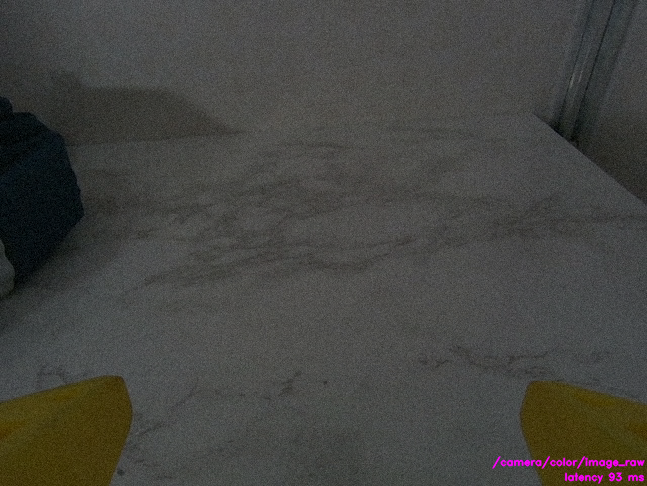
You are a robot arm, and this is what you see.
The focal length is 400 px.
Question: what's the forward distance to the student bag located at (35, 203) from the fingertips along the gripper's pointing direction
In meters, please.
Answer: 0.190

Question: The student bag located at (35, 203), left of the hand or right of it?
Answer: left

